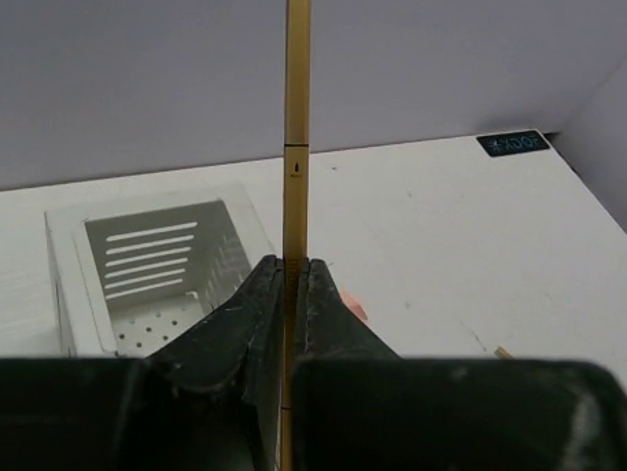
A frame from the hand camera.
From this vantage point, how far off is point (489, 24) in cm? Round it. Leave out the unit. 49
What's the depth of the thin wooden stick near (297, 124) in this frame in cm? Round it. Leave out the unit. 14
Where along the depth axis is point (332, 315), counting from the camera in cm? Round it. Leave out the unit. 10
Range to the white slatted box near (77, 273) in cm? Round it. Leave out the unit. 25
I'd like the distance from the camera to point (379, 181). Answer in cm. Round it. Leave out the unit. 54
